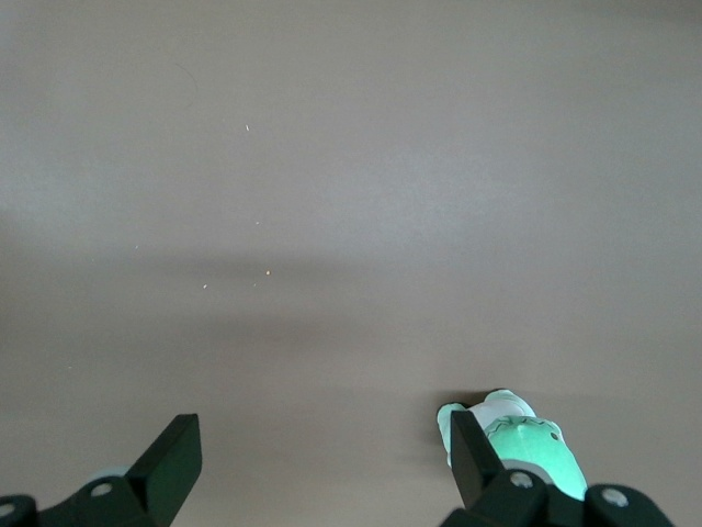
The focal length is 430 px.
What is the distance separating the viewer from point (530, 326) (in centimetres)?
53.9

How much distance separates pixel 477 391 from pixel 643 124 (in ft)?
1.279

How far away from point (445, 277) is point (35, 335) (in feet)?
1.740

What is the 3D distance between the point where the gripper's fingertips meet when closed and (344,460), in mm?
438

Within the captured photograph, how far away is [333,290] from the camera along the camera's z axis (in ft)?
1.757

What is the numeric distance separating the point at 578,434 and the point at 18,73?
0.838 meters

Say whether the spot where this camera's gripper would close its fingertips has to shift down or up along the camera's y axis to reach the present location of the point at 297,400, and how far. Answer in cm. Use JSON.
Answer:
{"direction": "down", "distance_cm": 11.5}

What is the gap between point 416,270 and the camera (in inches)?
20.99

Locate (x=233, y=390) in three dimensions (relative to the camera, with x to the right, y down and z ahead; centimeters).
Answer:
(-15.6, 16.2, 54.7)

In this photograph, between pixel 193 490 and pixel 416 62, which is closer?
pixel 416 62

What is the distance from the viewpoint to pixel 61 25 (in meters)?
0.507

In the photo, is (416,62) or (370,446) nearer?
(416,62)

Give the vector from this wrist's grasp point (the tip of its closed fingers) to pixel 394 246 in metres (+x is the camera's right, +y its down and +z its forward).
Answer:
(0.061, -0.083, 0.367)

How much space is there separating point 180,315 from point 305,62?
0.351m

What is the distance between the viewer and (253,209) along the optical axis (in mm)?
527

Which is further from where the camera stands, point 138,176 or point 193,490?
point 193,490

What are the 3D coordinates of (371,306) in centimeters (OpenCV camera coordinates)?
(2.2, 5.2, 53.7)

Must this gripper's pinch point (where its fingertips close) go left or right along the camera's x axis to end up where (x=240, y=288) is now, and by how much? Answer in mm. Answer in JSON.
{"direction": "left", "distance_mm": 132}

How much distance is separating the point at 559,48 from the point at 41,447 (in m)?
0.832

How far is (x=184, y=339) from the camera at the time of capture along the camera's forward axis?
0.541m

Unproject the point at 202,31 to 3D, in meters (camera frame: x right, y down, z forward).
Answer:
(-0.182, -0.282, 0.507)

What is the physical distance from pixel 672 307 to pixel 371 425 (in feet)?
1.361

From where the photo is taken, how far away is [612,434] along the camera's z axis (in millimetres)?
552

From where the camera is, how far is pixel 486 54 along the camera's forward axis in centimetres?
51.0

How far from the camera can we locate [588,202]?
52.5 centimetres
